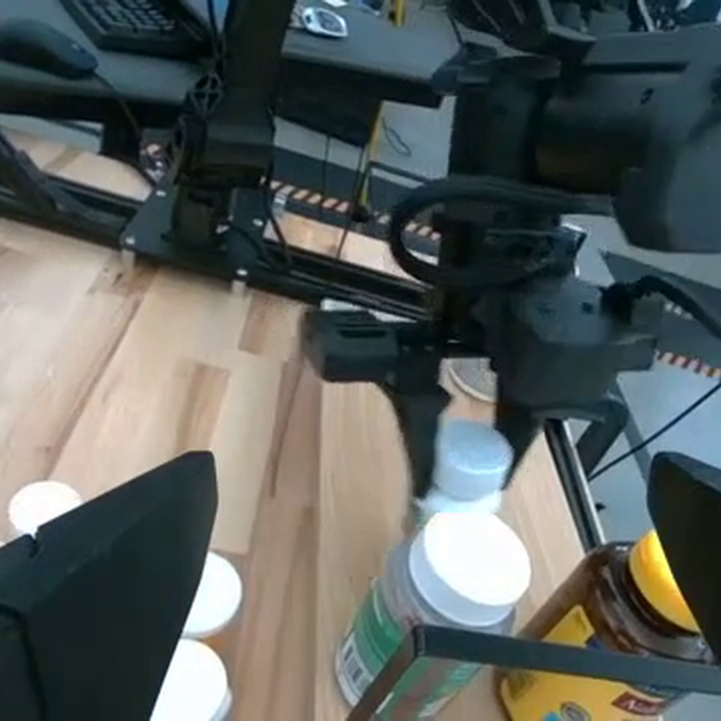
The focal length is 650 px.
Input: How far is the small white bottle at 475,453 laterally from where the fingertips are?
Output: right 4.0 centimetres
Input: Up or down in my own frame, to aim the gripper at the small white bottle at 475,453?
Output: down
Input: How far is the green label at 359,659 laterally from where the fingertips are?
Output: left 2.1 centimetres
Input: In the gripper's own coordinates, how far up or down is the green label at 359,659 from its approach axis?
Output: down 18.5 centimetres
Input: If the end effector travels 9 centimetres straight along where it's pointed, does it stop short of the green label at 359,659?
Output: yes
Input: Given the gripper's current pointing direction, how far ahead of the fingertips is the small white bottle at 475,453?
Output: 21.3 centimetres
